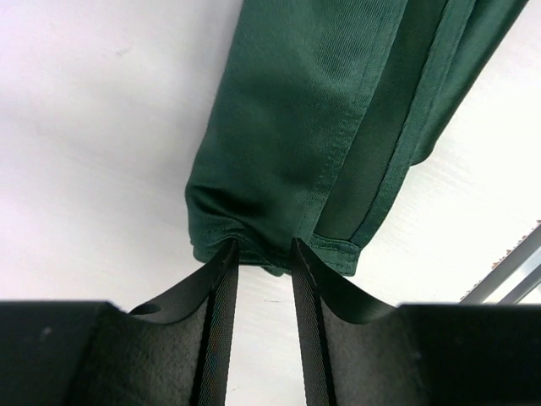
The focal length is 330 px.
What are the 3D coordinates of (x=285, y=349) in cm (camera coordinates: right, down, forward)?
(0.9, 9.6, 21.9)

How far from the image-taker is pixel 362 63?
12.3 cm

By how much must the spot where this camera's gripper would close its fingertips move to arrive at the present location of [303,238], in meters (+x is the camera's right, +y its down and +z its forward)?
(0.018, -0.002, 0.009)

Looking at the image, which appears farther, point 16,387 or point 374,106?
point 374,106

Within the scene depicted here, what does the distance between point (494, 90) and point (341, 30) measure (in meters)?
0.08

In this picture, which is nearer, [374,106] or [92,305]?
[92,305]

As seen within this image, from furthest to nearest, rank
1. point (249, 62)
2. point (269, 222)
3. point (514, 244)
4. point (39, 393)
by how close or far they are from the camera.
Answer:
point (514, 244) > point (269, 222) > point (249, 62) > point (39, 393)

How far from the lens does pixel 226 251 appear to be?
0.12 m

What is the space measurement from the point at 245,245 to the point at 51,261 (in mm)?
122

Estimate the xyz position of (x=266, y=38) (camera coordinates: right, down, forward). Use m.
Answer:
(-0.002, -0.060, 0.120)

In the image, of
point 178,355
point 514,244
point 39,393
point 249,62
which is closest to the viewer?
point 39,393

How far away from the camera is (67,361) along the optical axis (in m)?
0.03

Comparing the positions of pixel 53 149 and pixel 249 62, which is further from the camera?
pixel 53 149

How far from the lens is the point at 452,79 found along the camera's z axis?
5.11 inches

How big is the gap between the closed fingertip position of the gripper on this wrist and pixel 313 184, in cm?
3.5

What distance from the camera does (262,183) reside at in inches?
5.69

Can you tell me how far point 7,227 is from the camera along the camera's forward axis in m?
0.18

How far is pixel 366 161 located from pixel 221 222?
0.07m

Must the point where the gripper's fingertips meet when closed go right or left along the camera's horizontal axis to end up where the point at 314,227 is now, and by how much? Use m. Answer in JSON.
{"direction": "right", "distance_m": 0.024}

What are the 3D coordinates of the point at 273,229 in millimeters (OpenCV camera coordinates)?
(1, 12, 155)

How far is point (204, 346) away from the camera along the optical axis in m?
0.07

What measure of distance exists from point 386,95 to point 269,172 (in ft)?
0.19

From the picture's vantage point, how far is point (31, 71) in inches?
5.61

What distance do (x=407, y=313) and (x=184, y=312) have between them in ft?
0.16

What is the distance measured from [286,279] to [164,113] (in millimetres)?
110

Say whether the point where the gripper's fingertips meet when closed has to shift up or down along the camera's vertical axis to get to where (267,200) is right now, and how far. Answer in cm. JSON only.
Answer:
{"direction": "up", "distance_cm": 2.0}

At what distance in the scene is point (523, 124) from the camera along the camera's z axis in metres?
0.15
